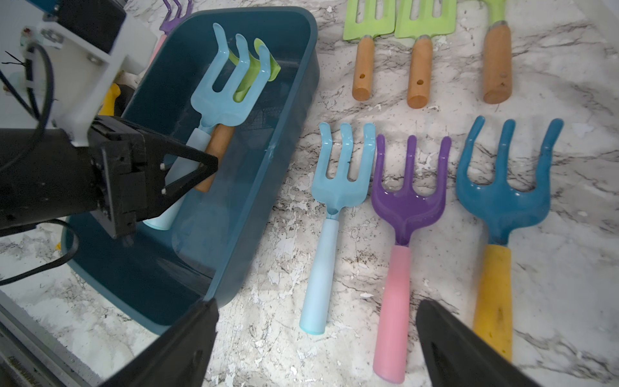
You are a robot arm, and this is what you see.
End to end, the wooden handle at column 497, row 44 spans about 8.8 cm.
